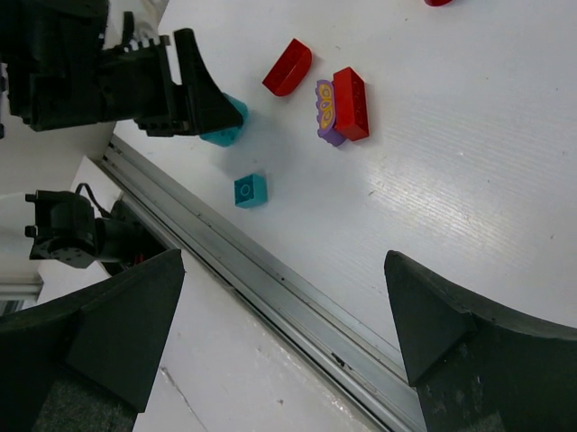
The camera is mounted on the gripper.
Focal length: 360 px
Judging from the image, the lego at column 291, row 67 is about 0.06 meters long.
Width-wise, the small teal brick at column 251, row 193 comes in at 0.04 meters.
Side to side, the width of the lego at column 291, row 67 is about 0.04 meters.
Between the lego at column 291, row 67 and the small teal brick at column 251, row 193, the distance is 0.15 meters.
